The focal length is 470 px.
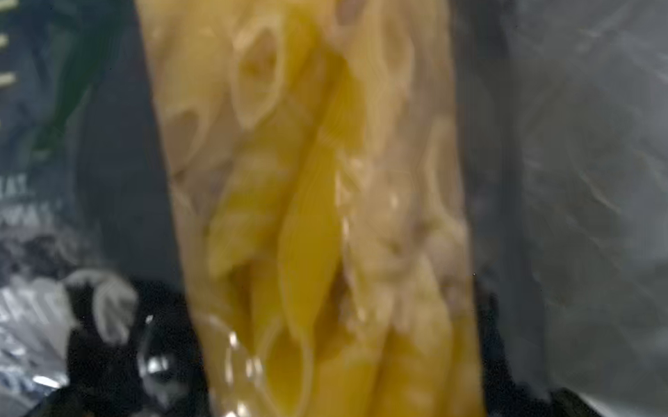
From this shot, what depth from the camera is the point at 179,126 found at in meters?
0.059

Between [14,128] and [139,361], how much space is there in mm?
36

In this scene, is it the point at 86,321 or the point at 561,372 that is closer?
the point at 86,321

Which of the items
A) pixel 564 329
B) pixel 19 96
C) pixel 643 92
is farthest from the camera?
pixel 564 329

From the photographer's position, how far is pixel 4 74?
0.061 meters

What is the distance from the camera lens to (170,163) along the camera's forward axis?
0.061 m

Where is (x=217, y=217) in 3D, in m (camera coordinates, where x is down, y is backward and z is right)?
(0.001, -0.063, -0.016)

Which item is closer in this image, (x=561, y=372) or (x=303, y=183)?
(x=303, y=183)

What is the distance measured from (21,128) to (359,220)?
0.158ft

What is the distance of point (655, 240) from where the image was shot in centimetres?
9.4

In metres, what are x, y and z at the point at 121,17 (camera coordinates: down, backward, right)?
(-0.023, -0.056, -0.027)

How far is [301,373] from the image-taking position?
6.8 centimetres

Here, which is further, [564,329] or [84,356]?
[564,329]

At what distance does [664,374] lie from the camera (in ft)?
0.333

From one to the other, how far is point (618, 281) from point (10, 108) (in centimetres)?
11.2

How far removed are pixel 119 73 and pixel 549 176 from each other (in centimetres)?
8.4

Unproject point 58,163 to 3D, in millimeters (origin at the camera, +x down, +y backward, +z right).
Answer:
(-6, -63, -38)

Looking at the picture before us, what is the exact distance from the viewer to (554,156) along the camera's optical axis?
0.098m

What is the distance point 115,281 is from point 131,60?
3.0cm

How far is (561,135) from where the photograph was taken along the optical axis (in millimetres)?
95

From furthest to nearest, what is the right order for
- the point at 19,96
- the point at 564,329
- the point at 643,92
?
the point at 564,329 > the point at 643,92 > the point at 19,96

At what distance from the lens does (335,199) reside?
0.063 meters

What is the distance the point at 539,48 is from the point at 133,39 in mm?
76
